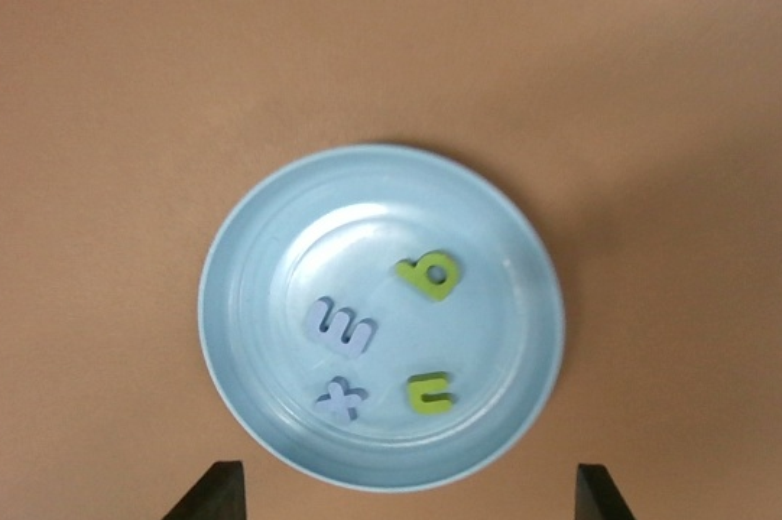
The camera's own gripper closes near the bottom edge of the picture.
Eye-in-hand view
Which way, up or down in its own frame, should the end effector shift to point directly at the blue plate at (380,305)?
up
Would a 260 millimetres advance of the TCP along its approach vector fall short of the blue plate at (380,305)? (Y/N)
N
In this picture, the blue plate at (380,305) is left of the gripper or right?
left
